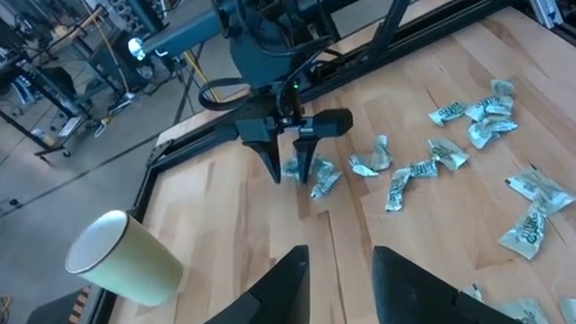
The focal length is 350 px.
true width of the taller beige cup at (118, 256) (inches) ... 3
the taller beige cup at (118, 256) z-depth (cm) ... 42
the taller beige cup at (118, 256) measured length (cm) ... 14
